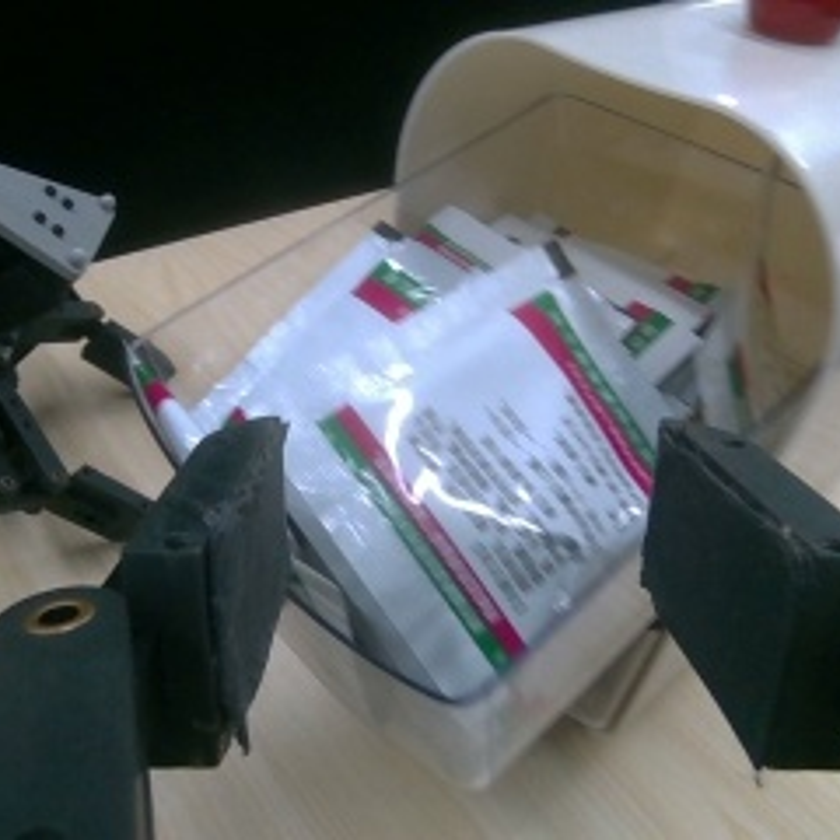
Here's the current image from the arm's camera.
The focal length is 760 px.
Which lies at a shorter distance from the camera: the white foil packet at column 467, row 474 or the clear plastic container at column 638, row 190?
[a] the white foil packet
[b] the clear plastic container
[a] the white foil packet
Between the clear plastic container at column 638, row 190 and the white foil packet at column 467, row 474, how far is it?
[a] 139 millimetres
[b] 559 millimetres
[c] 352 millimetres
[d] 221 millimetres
[a] 139 millimetres
